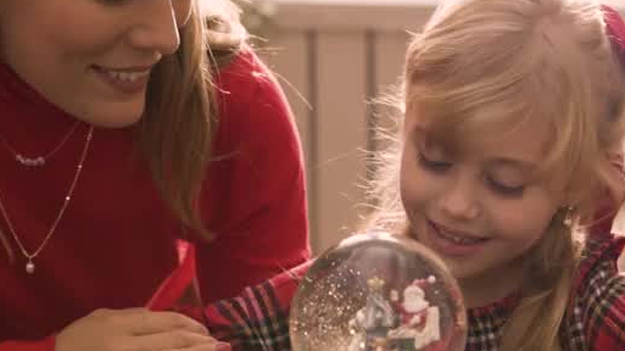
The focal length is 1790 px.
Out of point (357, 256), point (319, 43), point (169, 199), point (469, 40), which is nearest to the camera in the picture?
point (357, 256)

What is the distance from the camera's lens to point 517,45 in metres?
1.68

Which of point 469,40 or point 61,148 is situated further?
point 61,148

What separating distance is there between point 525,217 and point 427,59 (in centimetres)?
18

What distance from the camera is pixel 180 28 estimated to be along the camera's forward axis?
1.89m

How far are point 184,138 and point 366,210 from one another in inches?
62.5

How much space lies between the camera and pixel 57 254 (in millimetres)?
2010

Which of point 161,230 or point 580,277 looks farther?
point 161,230

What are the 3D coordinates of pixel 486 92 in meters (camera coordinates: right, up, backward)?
(0.16, 0.08, -1.64)

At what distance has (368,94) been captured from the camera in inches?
142

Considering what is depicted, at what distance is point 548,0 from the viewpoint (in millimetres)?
1714

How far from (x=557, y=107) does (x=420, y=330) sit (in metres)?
0.37

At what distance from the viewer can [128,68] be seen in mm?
1814

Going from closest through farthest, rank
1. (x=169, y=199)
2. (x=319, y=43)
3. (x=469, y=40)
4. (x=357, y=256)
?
(x=357, y=256) < (x=469, y=40) < (x=169, y=199) < (x=319, y=43)

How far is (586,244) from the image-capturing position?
1.70m

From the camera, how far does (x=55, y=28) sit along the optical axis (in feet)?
5.91

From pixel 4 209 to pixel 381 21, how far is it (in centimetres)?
164

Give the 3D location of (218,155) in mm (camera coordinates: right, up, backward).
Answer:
(-104, 23, -2004)

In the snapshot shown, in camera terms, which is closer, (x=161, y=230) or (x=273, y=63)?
(x=161, y=230)

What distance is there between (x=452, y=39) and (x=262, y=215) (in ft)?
1.41

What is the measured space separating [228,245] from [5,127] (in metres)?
0.28

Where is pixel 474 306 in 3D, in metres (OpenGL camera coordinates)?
(0.16, -0.13, -1.72)

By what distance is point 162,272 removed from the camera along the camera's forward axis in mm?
2089
